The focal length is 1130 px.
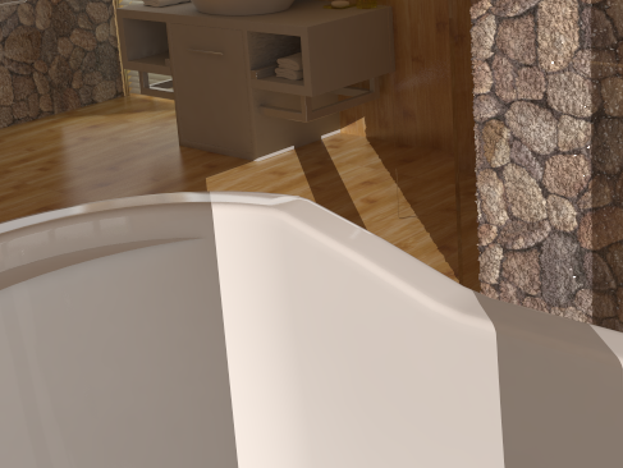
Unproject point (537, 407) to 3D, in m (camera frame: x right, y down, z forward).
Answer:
(0.32, 0.24, 1.58)

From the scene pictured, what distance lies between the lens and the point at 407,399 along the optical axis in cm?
175

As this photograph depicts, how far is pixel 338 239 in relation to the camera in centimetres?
179

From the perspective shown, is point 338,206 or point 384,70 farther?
point 384,70

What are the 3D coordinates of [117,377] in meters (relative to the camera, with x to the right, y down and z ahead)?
(-0.32, 0.24, 1.95)

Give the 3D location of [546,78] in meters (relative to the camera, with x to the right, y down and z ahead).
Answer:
(0.55, -0.36, 2.62)

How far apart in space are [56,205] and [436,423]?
277 centimetres

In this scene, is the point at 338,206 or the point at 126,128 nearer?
the point at 338,206

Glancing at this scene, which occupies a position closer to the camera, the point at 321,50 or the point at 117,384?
the point at 117,384

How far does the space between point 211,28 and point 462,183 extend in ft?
6.33

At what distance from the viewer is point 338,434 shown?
1869mm

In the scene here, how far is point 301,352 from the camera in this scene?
1.89 meters

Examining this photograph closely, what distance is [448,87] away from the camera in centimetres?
360

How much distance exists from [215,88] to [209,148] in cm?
28

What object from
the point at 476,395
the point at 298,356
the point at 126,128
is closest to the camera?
the point at 476,395

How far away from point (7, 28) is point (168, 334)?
12.1ft

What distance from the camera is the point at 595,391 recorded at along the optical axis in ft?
4.95

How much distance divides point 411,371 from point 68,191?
2.88 metres

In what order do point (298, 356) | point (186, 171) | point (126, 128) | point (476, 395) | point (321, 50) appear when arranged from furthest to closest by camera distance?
point (126, 128)
point (186, 171)
point (321, 50)
point (298, 356)
point (476, 395)

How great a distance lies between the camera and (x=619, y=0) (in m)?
2.43

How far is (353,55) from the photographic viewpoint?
4.37 meters

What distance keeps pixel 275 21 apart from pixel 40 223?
2.59 metres

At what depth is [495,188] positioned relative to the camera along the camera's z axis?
2.82 m
